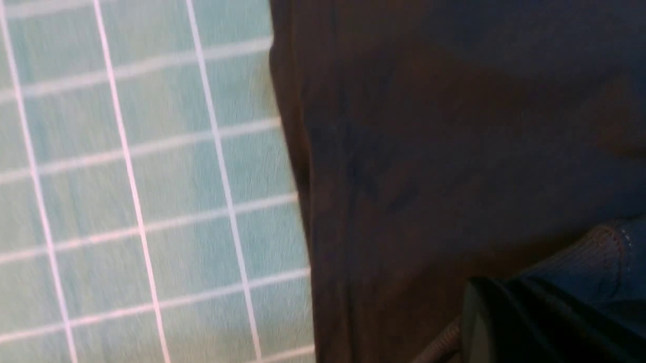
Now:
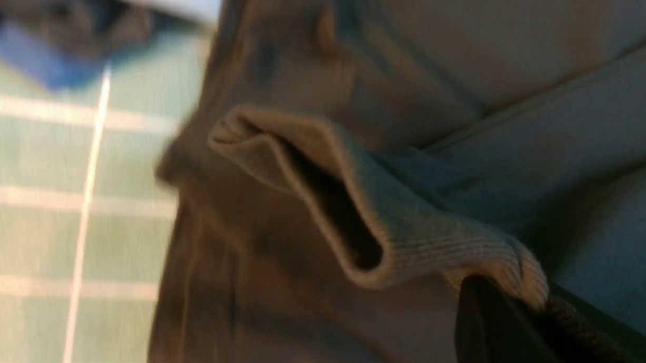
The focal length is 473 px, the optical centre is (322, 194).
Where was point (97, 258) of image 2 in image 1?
[210, 33]
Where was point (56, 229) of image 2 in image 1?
[173, 18]
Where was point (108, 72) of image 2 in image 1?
out of view
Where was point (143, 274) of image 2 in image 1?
[249, 37]
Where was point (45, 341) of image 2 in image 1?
[193, 110]
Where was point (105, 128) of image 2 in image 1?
out of view
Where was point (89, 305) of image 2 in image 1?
[217, 72]
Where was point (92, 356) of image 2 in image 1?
[232, 114]
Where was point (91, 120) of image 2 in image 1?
out of view
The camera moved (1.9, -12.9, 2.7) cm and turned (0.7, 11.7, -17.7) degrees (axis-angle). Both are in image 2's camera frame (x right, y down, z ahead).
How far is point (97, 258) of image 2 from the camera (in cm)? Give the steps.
Same point in image 1: (210, 33)
Lens distortion: small
Corrected for the turn = (210, 33) rotated by (-0.7, -11.7, 17.7) degrees = (162, -13)
Disparity in y = -13 - 258 = -271 px
Pixels from centre = -13 - 194 = -207 px
Depth = (focal length · move down - pixels from centre · move ahead) / disparity = (473 · (-12.9) - (-207) · 2.7) / (-271) = (-6101.7 - (-558.9)) / (-271) = -5542.8 / (-271) = 20.5 cm
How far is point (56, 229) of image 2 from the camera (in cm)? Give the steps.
Same point in image 1: (173, 18)
Lens distortion: small
Corrected for the turn = (173, 18) rotated by (-0.7, -11.7, 17.7) degrees = (128, -44)
Disparity in y = -44 - 229 = -273 px
Pixels from centre = -44 - 194 = -238 px
Depth = (focal length · move down - pixels from centre · move ahead) / disparity = (473 · (-12.9) - (-238) · 2.7) / (-273) = (-6101.7 - (-642.6)) / (-273) = -5459.1 / (-273) = 20.0 cm
